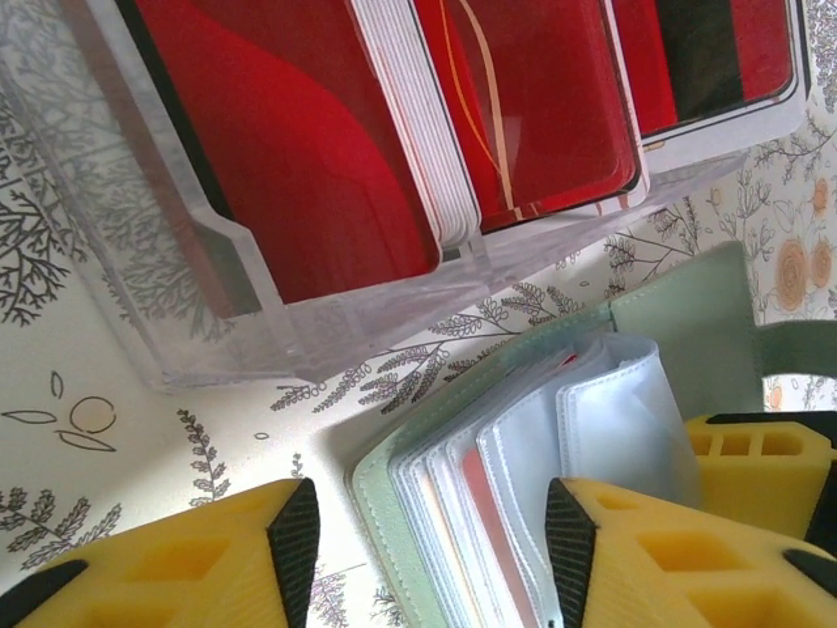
(1) how much left or right till im lined up with the credit cards at x=301, y=144
(Unit: centimeters)
Solution: Left 1.9 cm
